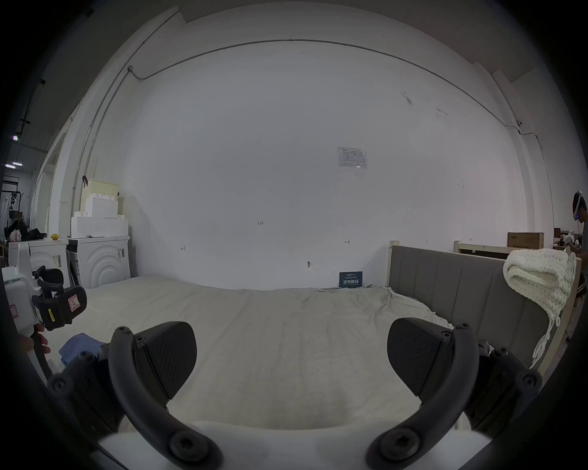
- deeper of the spot at pixel (308,181) and the spot at pixel (404,270): the spot at pixel (308,181)
- depth to the spot at pixel (370,173): 47.0 inches
- 3D distance between the spot at pixel (370,173) and the spot at pixel (404,270): 29.3 inches
- depth to the spot at pixel (439,246): 47.1 inches
- 3D dist the spot at pixel (378,219) to the spot at pixel (298,236): 23.8 inches
- distance from camera to the spot at pixel (298,236): 47.3 inches
